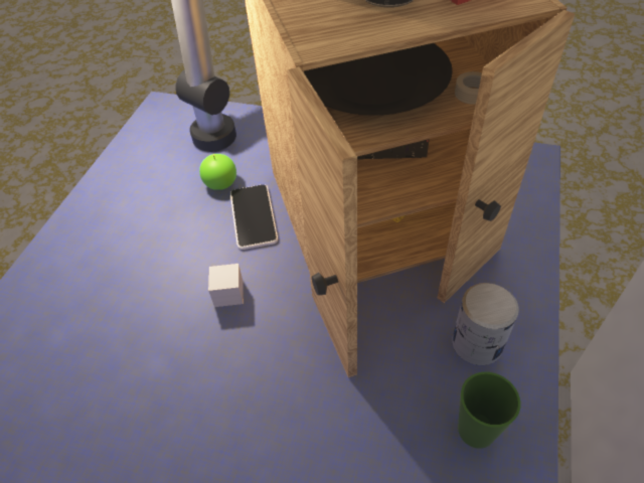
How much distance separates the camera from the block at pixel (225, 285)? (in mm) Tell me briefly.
Roughly 851 mm from the viewpoint.
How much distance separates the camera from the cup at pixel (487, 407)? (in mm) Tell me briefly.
Roughly 724 mm from the viewpoint.
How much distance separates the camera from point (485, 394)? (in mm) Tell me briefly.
Roughly 709 mm from the viewpoint.
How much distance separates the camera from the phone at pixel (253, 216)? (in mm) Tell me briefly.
Roughly 995 mm from the viewpoint.
